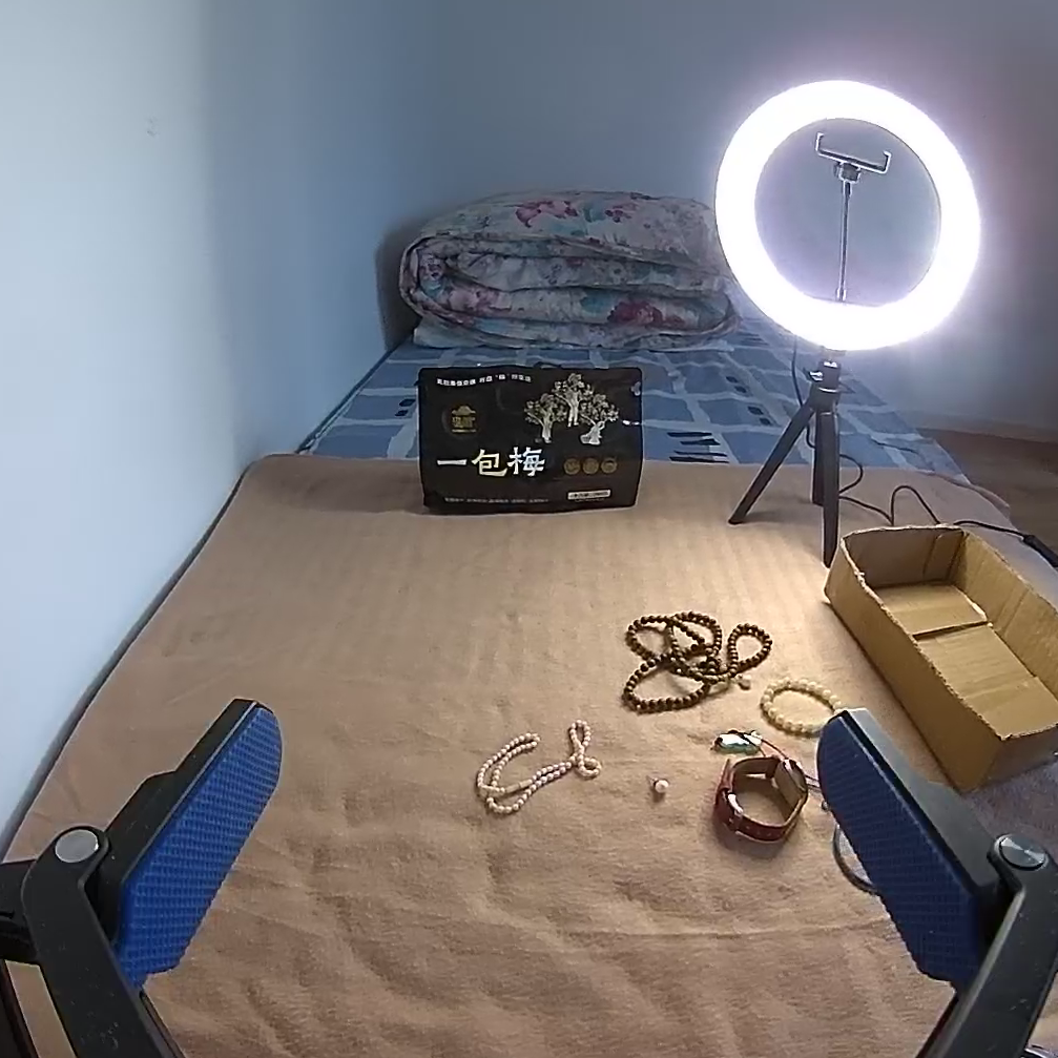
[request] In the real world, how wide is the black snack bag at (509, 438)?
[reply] approx. 6.0in
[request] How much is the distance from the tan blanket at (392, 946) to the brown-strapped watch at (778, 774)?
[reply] approx. 10.3in
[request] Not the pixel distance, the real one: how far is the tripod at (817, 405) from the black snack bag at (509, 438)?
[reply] approx. 12.6in
